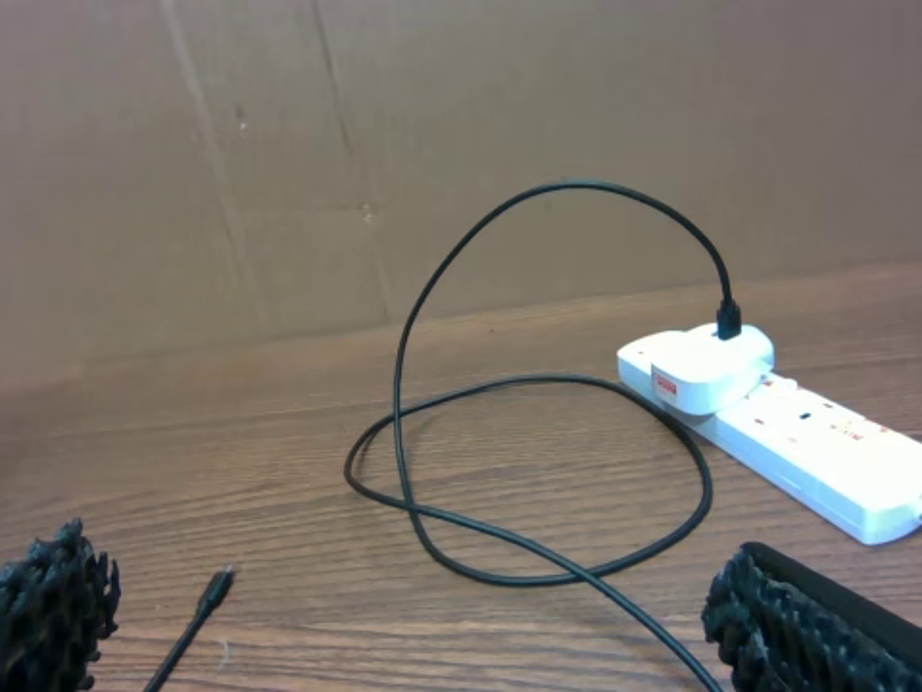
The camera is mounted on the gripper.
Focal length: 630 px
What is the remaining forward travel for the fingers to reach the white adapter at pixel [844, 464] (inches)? 7.5
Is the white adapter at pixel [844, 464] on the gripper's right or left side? right
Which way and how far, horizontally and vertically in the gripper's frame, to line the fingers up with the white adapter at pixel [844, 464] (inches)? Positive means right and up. 8.3, -4.6
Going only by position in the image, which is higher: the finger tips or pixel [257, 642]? the finger tips
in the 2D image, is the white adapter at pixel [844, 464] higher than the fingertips yes
